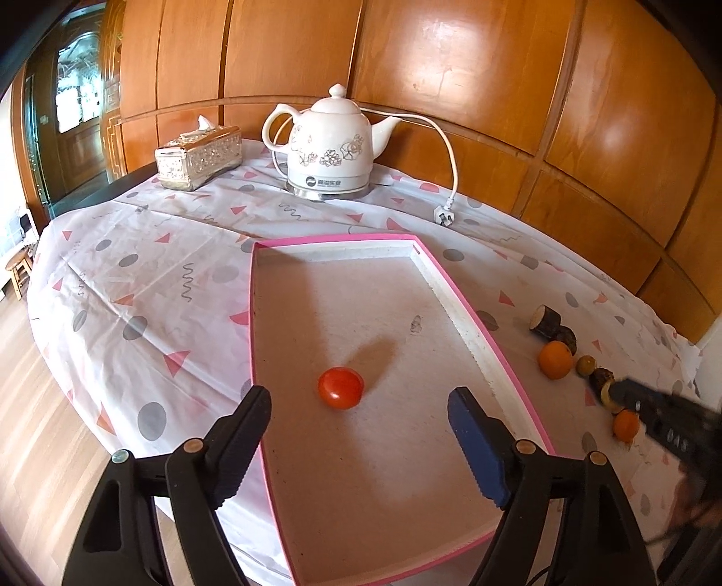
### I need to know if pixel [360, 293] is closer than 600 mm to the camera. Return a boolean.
True

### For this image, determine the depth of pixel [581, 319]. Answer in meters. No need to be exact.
0.32

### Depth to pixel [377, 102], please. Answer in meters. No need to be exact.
0.41

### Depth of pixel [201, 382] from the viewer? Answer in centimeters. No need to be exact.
18

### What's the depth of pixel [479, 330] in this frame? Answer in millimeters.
224

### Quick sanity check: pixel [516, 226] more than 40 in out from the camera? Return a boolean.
False

